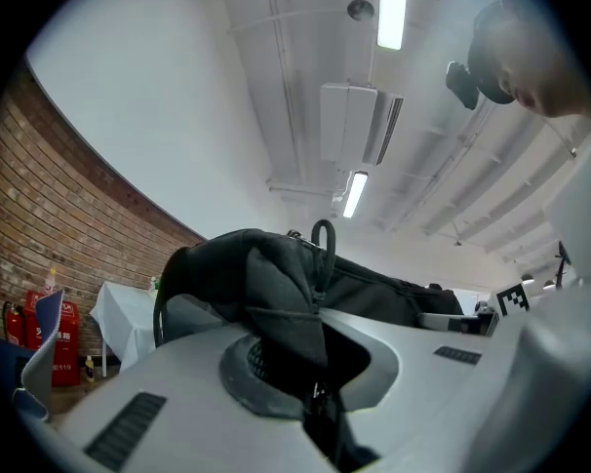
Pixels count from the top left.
The spot at pixel x=180, y=135 is how far from the camera?
1: 82 cm 2: 166 cm 3: 335 cm
=> 1
Would you say the spot at pixel x=166, y=219 is behind the spot at pixel x=295, y=207, depth-wise, from the camera's view?
1: No 2: Yes
=> 1
Relative to the camera, is the spot at pixel x=201, y=125 nearer than the spot at pixel x=378, y=223?
1: No 2: Yes
=> 2
The spot at pixel x=263, y=301 or the spot at pixel x=317, y=120: which one is farther away from the camera?
1: the spot at pixel x=263, y=301 2: the spot at pixel x=317, y=120
=> 2
